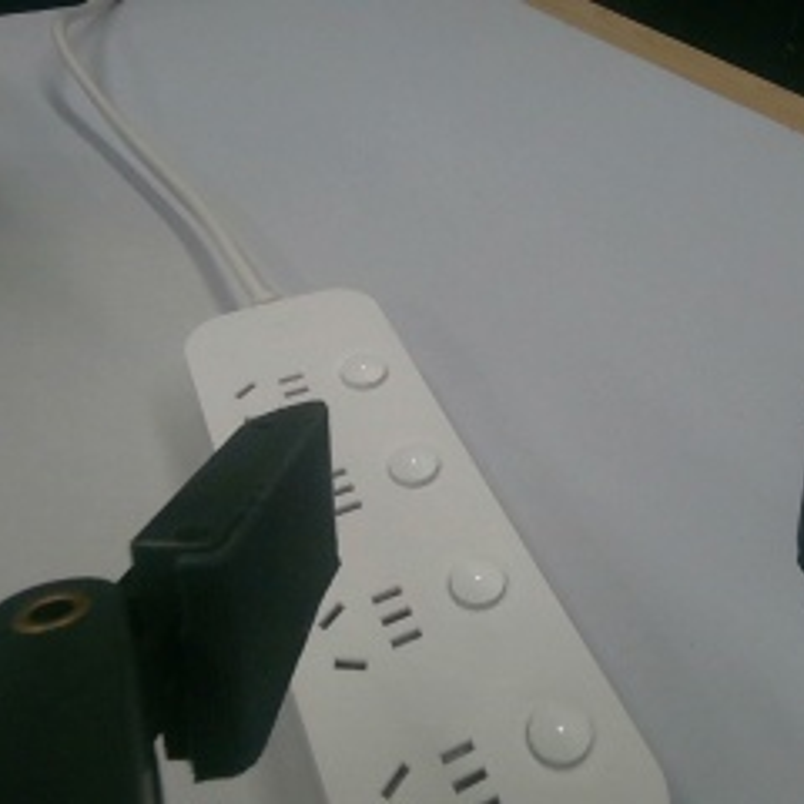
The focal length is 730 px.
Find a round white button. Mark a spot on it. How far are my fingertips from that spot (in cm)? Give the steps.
Where the fingertips would meet: at (545, 457), depth ≈ 11.2 cm
Round white button: at (561, 728), depth ≈ 16.3 cm
Forward = object depth − fingertip depth = 16.3 − 11.2 = 5.1 cm
Right of the fingertips ≈ 0.8 cm
Down from the fingertips ≈ 6.5 cm
Straight-line distance = √(forward² + right² + down²) = √(5.1² + 0.8² + 6.5²) = 8.3 cm
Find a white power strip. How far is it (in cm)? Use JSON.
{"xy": [457, 705], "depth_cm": 16.6}
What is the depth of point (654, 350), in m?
0.30
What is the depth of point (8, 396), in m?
0.26
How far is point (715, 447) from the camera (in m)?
0.27
